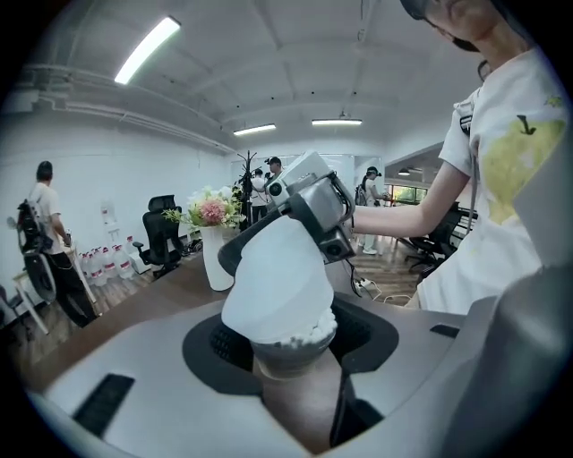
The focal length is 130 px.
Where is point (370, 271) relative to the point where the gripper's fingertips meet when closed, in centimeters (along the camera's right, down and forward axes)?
(120.1, 58.1, 165.0)

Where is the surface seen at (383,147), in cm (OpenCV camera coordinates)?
(310.6, -264.2, 345.6)

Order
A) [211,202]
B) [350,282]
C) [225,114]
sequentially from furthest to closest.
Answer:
[225,114], [350,282], [211,202]

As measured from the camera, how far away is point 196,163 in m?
3.30

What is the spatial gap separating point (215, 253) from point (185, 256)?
7.816 ft

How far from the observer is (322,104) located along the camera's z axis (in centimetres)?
285.8

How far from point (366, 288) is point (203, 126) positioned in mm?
5495

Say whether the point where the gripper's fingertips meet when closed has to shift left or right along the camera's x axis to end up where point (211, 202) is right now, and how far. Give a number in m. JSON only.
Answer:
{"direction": "left", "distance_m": 0.214}

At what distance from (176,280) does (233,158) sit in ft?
17.45

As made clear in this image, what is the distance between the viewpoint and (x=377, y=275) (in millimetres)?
1642

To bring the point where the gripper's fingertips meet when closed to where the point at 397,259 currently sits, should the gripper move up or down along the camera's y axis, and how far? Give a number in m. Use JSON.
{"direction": "down", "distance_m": 0.511}

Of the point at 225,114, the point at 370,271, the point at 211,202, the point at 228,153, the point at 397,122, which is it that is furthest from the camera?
the point at 228,153

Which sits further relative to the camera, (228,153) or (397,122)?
(228,153)

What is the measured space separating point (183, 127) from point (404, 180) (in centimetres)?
699.8

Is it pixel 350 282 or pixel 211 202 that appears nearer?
pixel 211 202

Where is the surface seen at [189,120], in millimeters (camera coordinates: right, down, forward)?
(-2702, -2981, 2628)

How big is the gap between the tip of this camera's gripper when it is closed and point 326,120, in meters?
3.76

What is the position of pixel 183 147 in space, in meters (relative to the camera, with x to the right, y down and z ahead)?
(-2.761, -2.171, 2.760)

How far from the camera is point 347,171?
392.8 cm

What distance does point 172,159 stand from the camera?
2.50 m

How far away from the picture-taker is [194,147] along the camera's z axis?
3.13 metres

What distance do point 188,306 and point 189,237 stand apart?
3172mm

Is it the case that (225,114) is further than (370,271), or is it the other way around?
(225,114)

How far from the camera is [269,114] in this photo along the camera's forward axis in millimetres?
3431

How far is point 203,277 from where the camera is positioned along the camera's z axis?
49.0 cm

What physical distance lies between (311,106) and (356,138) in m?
1.74

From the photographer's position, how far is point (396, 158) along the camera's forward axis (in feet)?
10.07
